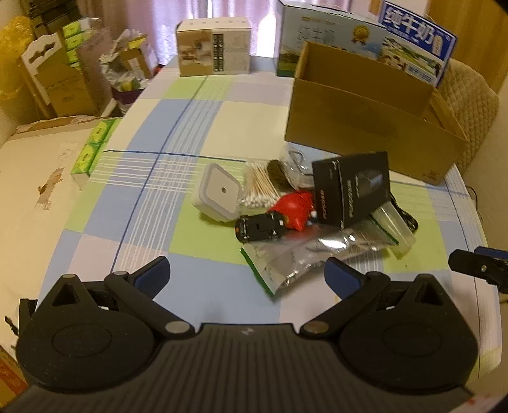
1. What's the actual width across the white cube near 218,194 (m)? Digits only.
0.066
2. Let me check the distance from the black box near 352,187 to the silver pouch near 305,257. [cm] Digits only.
10.1
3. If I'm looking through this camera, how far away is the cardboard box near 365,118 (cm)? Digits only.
31.6
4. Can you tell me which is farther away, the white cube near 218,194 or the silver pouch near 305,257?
white cube
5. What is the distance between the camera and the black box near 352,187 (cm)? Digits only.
25.8
